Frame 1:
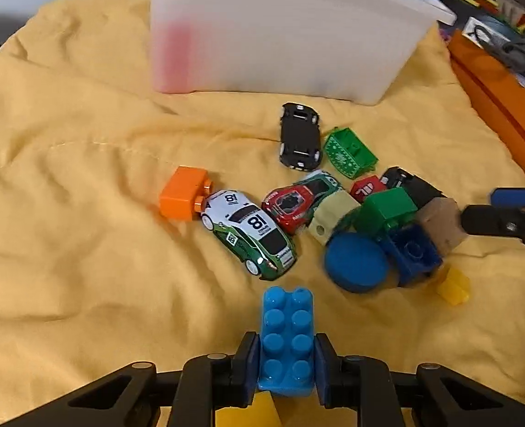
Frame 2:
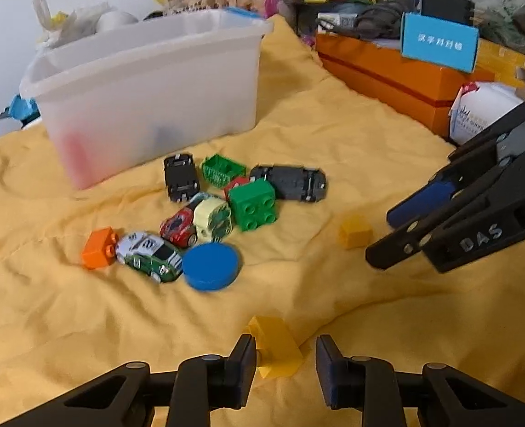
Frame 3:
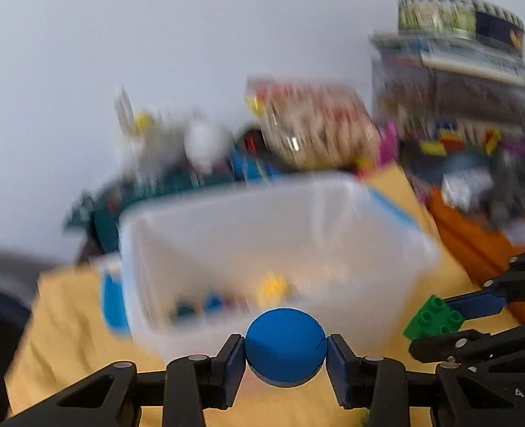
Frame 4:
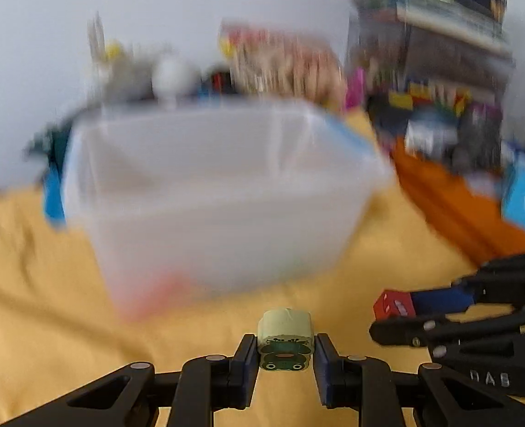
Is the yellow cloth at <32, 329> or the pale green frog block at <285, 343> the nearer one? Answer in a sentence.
The pale green frog block is in front.
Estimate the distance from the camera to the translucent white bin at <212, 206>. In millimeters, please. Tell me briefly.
220 millimeters or so.
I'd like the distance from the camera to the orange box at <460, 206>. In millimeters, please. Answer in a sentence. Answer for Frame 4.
It's 420 millimeters away.
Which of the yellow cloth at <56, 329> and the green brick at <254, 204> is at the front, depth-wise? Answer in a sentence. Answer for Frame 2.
It's the yellow cloth.
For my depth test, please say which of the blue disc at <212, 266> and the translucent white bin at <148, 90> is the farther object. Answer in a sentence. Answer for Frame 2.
The translucent white bin is the more distant one.
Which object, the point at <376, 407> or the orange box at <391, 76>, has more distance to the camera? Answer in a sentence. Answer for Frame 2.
The orange box at <391, 76> is more distant.
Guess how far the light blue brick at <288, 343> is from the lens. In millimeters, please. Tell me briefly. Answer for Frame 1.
Depth: 133 millimeters.
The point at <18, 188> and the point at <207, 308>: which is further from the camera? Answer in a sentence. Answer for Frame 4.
The farther one is the point at <18, 188>.
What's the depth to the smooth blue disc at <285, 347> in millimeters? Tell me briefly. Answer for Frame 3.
Roughly 139 millimeters.
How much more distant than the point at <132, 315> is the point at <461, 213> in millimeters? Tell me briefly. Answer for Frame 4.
Roughly 145 millimeters farther from the camera.
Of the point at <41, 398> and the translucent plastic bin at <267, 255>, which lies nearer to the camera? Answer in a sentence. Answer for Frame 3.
The point at <41, 398> sits closer.
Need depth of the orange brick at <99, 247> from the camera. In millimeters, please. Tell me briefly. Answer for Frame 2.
Maybe 234 millimeters.
